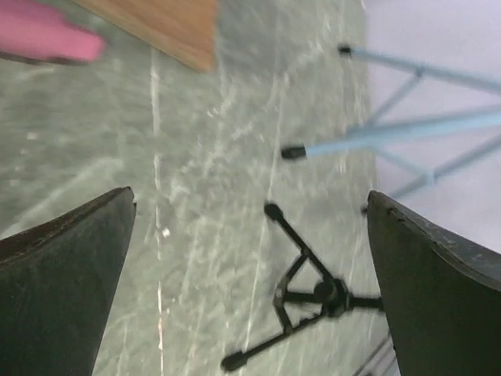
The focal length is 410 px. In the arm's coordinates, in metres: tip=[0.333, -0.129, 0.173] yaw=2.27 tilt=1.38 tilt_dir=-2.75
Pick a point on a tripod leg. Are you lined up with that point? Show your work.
Tripod leg: at (242, 356)
Spot straight below the gripper: (13, 225)
Offset right in the image: about 0.229 m
Offset up in the image: about -0.093 m
Image right, in the arm's axes = (cos(yaw), sin(yaw)) = (cos(2.27), sin(2.27)) = (-0.644, 0.765)
Image up, in the arm's axes = (-sin(yaw), cos(yaw)) = (-0.765, -0.644)
Move = offset right * image right + offset up * image up = 0.229 * (-0.644, 0.765) + (-0.093) * (-0.765, -0.644) = (-0.076, 0.235) m
Goal = tip + move = (0.333, -0.129) + (-0.076, 0.235) = (0.257, 0.106) m
Distance to move = sqrt((-0.076)^2 + 0.235^2) = 0.247 m
Lined up (within 0.02 m)? 0.247 >= 0.02, so no
